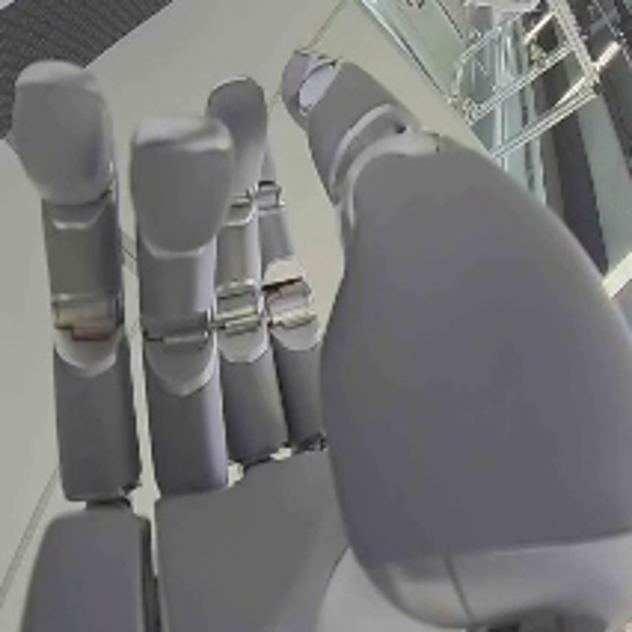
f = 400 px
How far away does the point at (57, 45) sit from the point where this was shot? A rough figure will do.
11 in

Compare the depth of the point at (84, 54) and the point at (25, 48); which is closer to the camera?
the point at (25, 48)

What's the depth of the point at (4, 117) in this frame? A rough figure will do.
11 in

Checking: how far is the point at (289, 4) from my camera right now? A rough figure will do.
48 in

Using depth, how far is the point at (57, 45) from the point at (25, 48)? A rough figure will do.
2 in

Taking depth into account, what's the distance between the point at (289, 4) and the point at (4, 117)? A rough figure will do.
48 in

